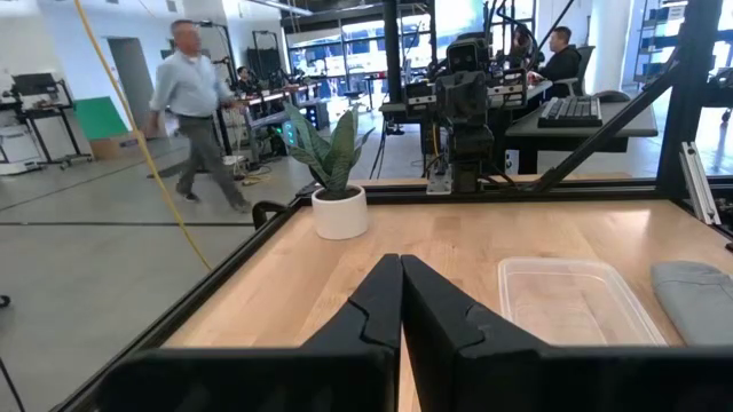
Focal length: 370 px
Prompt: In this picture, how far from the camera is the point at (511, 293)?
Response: 0.45 m.

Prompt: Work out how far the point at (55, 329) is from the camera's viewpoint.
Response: 2.03 m.

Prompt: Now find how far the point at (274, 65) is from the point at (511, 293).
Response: 5.27 m.

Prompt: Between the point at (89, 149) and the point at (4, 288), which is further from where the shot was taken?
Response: The point at (89, 149).

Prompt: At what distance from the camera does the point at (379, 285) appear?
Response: 0.08 m.

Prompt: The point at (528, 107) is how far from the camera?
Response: 1.24 m.

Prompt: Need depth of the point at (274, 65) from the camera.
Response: 5.06 m.

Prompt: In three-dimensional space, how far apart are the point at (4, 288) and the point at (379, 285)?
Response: 3.53 m.

